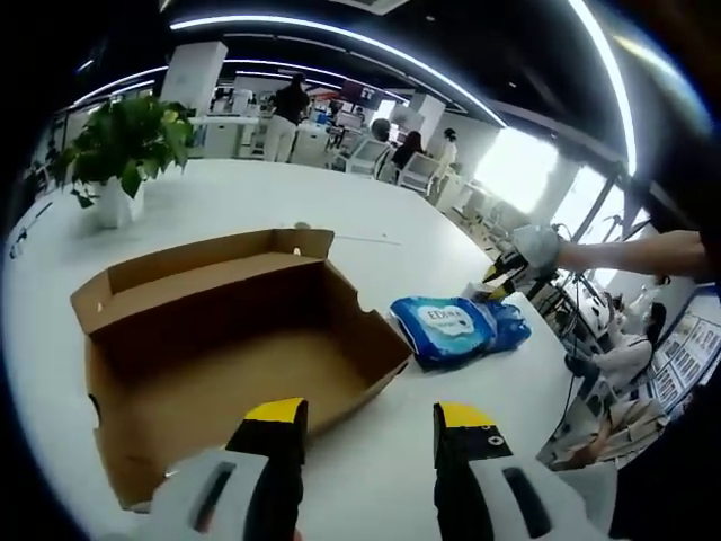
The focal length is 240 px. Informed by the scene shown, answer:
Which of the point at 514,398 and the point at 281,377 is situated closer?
the point at 281,377

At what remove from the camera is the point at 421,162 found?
256.9 centimetres

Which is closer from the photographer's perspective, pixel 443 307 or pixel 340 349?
pixel 340 349

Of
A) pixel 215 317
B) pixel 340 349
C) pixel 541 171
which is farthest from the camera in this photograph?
pixel 541 171

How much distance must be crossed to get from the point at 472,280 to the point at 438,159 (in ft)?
9.416

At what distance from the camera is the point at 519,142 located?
3.179 metres

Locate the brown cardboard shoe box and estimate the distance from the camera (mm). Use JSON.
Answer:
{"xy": [225, 338], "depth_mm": 242}

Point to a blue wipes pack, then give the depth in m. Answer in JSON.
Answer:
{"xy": [445, 321], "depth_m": 0.357}

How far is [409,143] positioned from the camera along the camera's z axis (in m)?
2.505

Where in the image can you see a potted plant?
(124, 140)

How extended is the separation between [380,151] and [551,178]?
10.319 feet

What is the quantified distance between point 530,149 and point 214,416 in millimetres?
5074

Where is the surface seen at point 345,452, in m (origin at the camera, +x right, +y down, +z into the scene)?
(-0.026, 0.165, 0.206)

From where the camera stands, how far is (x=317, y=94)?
167.29 inches

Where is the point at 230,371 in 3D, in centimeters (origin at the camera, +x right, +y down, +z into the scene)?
(-15.5, 8.7, 22.0)

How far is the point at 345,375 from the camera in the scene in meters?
0.273

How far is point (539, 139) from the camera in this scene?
283.5cm

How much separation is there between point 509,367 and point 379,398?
29.3 cm

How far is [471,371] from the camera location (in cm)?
35.4

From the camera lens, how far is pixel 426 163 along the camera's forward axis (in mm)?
2593
